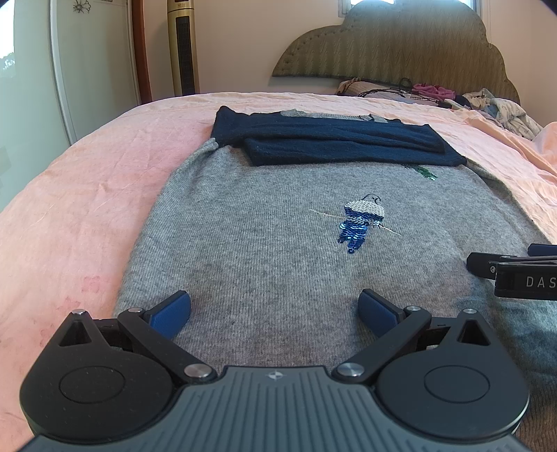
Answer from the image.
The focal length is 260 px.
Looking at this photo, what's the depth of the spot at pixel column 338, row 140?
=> Approximately 32.6 centimetres
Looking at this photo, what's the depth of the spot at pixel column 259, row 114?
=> Approximately 44.9 centimetres
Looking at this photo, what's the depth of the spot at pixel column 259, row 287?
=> Approximately 15.2 centimetres
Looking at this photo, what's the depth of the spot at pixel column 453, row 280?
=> Approximately 14.8 centimetres
